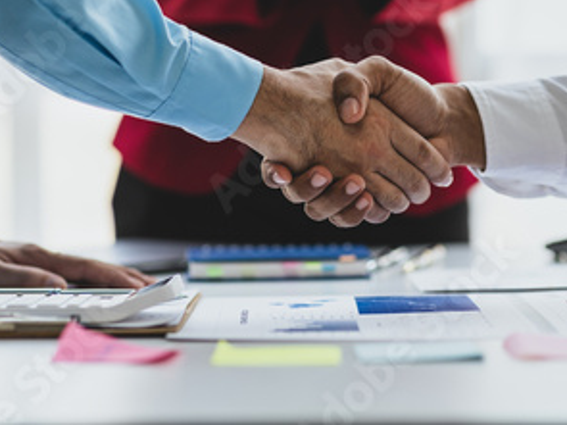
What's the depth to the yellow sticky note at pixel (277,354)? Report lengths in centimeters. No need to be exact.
115cm
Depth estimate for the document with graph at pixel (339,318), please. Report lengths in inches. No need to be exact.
51in
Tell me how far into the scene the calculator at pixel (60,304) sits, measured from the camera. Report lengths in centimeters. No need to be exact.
126cm
